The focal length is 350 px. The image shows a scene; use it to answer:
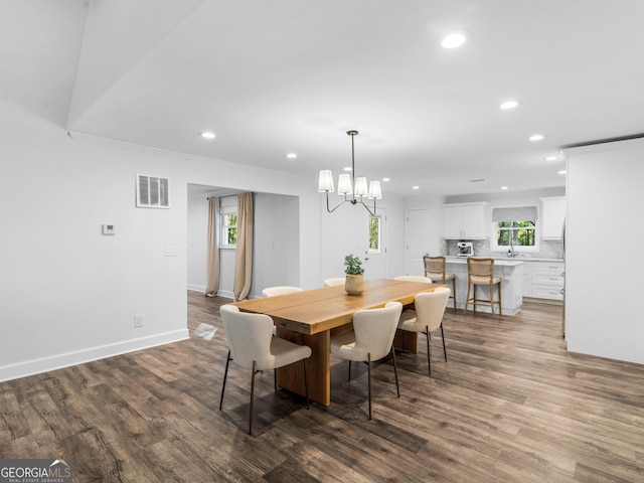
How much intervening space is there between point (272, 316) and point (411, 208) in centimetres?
699

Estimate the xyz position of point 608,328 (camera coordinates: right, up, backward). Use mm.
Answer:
(3150, -958, -3807)

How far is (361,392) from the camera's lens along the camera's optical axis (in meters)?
2.95

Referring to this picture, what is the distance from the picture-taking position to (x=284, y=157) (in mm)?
4547

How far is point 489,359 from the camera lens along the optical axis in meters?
3.74

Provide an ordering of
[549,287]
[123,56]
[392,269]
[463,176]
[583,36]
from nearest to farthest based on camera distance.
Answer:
[583,36], [123,56], [463,176], [549,287], [392,269]

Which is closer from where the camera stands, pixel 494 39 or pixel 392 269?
pixel 494 39

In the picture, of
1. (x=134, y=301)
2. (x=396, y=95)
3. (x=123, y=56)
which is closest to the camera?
(x=123, y=56)

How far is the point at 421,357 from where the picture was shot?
12.6 ft

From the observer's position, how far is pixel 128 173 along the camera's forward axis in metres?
3.98

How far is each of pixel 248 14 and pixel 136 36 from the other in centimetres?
79

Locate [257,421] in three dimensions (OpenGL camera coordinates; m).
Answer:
(-0.47, -1.30, -2.51)

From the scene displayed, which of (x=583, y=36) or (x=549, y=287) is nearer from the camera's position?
(x=583, y=36)

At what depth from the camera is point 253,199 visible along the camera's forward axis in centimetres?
705

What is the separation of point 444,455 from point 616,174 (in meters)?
3.55

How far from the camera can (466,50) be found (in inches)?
76.2

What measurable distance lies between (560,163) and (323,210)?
148 inches

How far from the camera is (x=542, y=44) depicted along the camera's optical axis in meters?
1.88

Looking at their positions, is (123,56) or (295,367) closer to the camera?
(123,56)

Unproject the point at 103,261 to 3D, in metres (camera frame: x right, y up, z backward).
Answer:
(-2.40, -0.21, -3.79)

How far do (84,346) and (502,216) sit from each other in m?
8.22

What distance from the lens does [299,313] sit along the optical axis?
2.63 metres

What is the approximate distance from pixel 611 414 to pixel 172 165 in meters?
4.95
